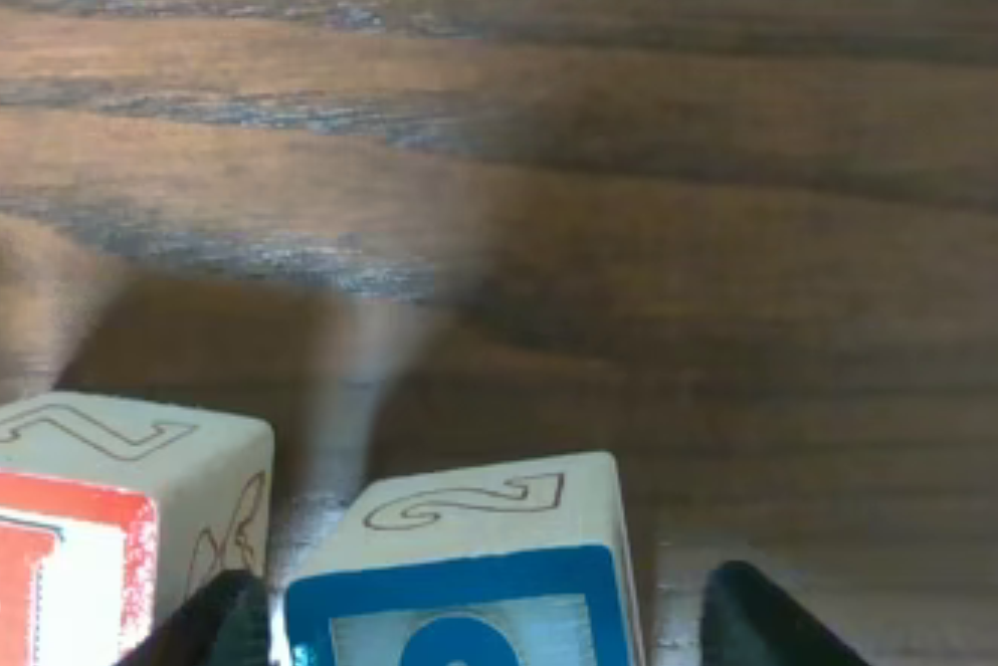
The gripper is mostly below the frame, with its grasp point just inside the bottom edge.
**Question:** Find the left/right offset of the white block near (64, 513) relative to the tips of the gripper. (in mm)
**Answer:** 37 mm left.

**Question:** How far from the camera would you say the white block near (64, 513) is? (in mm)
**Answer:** 88 mm.

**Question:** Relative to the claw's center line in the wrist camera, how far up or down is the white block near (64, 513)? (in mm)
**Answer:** 16 mm up.

